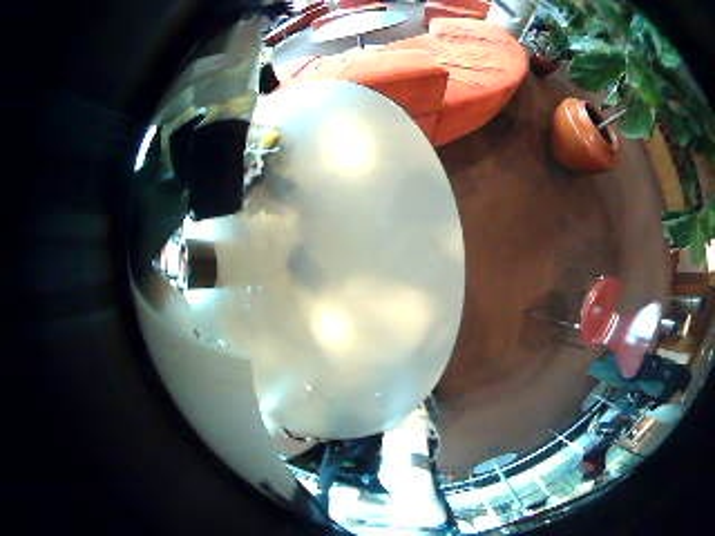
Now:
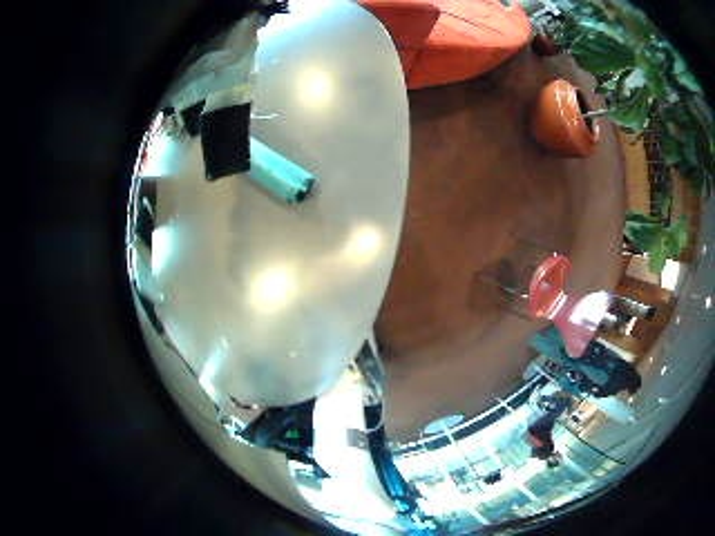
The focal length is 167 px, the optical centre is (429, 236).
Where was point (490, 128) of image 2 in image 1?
[515, 166]
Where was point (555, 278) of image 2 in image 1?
[605, 300]
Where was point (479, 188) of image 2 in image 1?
[516, 226]
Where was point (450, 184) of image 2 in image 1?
[488, 228]
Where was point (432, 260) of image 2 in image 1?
[481, 303]
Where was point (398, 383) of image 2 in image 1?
[451, 425]
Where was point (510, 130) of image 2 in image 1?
[534, 162]
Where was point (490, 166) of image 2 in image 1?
[523, 202]
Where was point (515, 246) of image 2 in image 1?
[561, 276]
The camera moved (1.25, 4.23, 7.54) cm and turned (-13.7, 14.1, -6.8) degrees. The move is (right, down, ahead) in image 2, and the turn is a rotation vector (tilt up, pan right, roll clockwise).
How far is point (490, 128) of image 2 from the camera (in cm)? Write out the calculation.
Match in image 1: (515, 166)
Lens distortion: too large to triangulate
Depth: about 104.6 cm
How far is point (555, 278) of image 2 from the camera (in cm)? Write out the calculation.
Match in image 1: (605, 300)
Lens distortion: too large to triangulate
Depth: about 96.2 cm
